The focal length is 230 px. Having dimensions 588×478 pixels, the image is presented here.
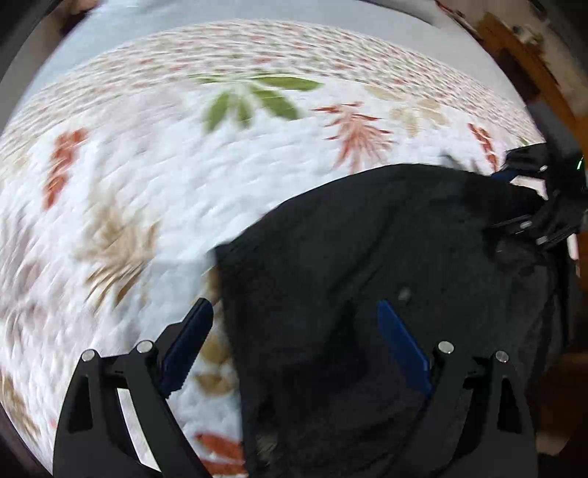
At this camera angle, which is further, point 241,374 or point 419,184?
point 419,184

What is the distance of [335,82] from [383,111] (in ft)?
0.223

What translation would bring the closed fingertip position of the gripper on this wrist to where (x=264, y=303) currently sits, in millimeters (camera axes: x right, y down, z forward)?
(-21, 7, 20)

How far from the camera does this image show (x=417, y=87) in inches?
10.39

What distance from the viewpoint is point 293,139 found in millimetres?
189

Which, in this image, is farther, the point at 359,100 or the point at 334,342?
the point at 359,100

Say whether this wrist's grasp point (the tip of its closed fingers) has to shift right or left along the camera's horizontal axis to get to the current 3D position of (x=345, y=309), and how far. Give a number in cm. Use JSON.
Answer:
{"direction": "right", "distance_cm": 3.7}

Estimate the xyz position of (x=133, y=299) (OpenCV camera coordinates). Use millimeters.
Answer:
(-120, 42, 132)

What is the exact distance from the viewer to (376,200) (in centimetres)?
17.9

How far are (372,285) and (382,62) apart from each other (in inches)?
13.75

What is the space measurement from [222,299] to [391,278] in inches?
5.07

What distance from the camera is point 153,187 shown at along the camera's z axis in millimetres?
153

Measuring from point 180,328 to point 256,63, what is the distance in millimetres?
280

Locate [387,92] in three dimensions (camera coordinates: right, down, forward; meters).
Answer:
(0.126, -0.206, 0.242)

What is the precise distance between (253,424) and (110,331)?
130 millimetres

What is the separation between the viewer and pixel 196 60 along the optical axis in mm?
191

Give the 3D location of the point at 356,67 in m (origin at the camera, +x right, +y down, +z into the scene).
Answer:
(0.087, -0.249, 0.242)

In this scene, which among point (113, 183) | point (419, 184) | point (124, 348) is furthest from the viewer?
point (419, 184)

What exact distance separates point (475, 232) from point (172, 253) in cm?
28.9

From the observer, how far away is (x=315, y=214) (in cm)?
16.9

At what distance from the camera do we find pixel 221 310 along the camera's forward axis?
14.6 centimetres

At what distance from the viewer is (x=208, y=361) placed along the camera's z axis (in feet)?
0.444

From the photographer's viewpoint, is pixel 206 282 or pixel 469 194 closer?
pixel 206 282

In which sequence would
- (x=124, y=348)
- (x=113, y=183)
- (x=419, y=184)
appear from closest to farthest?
1. (x=124, y=348)
2. (x=113, y=183)
3. (x=419, y=184)

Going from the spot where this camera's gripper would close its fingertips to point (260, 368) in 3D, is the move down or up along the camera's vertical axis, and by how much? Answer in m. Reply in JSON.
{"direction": "down", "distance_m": 0.053}

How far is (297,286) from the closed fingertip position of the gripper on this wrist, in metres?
0.026

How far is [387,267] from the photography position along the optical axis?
16.9 centimetres
